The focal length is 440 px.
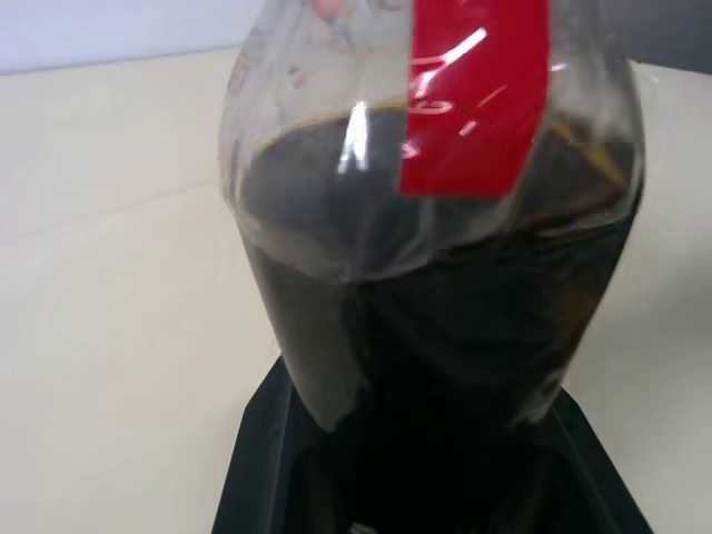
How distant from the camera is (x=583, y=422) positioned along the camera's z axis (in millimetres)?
70

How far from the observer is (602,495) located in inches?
2.28

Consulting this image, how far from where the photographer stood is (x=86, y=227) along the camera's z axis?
0.256 m

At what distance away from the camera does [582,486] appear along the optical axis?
59mm

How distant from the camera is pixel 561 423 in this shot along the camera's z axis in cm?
6.7

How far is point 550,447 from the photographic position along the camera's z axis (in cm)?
6.5
